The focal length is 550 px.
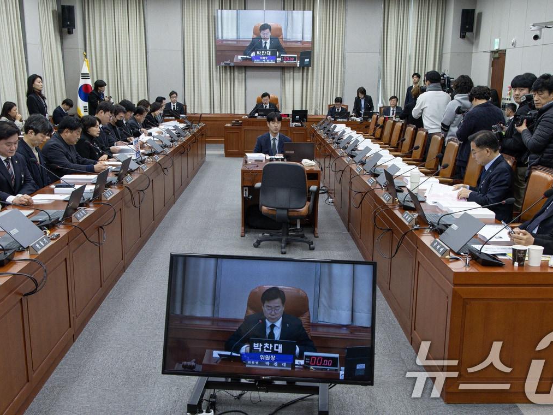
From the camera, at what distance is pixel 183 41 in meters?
11.7

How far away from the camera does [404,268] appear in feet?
10.4

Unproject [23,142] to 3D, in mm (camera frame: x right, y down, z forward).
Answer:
(-1903, -487, 4057)

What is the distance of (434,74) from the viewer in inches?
239

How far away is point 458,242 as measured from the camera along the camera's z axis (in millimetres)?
2413

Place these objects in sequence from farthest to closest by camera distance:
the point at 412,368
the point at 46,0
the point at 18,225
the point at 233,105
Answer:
the point at 233,105 → the point at 46,0 → the point at 412,368 → the point at 18,225

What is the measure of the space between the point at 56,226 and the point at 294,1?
9.86 m

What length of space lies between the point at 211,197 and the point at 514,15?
6.09m

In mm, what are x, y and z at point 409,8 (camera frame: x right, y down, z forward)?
(2751, -4126, 11703)

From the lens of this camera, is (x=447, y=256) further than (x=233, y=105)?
No

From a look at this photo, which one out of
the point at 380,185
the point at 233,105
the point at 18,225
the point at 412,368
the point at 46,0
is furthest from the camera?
the point at 233,105

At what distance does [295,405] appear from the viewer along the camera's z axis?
2.39 m

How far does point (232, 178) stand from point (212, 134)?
3.97 m

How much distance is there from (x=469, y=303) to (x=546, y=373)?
494mm

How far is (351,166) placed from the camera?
5125 millimetres

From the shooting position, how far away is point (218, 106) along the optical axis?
12.0 metres

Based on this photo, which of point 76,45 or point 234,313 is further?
point 76,45

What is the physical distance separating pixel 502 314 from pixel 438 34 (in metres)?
10.5

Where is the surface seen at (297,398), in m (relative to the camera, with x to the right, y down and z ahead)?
(0.09, 0.83, 2.42)

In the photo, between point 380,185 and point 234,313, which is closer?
point 234,313

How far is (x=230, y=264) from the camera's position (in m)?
1.89

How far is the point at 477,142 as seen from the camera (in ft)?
11.6

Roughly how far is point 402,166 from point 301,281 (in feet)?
9.55
